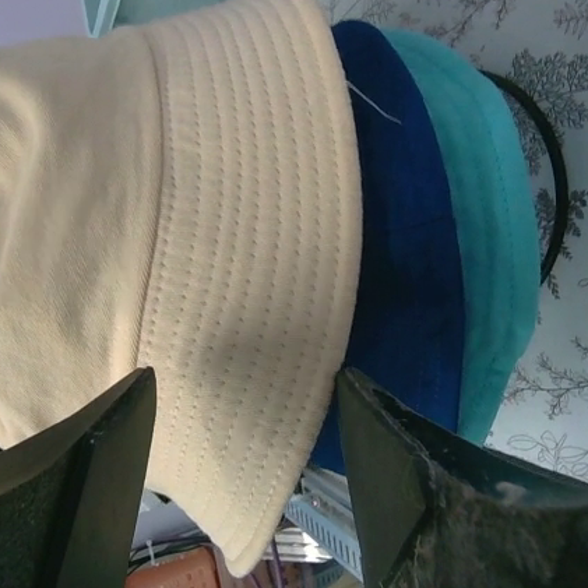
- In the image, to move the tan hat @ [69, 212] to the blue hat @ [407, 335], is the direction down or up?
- down
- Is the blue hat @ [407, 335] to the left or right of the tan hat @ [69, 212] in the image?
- right
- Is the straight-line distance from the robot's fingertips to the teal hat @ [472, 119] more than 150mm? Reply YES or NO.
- NO
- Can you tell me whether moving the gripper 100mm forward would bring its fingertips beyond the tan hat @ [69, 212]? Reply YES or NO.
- YES
